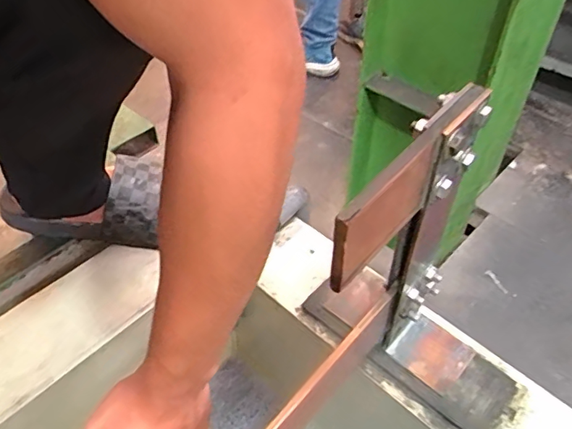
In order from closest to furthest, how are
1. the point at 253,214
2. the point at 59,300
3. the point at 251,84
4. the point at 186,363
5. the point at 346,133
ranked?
the point at 251,84 → the point at 253,214 → the point at 186,363 → the point at 59,300 → the point at 346,133

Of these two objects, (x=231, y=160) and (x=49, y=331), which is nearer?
(x=231, y=160)

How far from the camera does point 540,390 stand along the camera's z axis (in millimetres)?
460

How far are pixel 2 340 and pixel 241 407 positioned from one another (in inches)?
12.58

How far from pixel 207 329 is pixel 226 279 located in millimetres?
48

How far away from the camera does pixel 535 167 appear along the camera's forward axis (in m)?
1.391

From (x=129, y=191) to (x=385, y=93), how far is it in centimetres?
58.2

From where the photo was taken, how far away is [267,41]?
0.673 ft

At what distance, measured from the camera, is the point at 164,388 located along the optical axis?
1.070ft

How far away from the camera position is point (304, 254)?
56.7 centimetres

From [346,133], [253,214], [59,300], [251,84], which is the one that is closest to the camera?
[251,84]

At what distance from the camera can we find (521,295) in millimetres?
1089

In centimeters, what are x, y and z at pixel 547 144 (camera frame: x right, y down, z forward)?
(79.0, -21.2, 148.3)

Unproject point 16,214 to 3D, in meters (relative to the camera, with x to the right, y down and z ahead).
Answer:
(-0.308, 0.000, 0.563)

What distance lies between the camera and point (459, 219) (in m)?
1.096

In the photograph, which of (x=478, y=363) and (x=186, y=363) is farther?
(x=478, y=363)

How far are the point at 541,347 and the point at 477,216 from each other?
0.360 metres

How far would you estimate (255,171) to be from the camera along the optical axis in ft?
0.764

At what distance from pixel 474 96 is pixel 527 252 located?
3.333 ft

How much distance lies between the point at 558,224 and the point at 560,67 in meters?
0.843

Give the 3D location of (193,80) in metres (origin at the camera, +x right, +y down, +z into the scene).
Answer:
(-0.038, -0.055, 0.202)

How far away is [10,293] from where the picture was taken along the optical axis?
54.3cm

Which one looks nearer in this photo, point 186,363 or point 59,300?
point 186,363
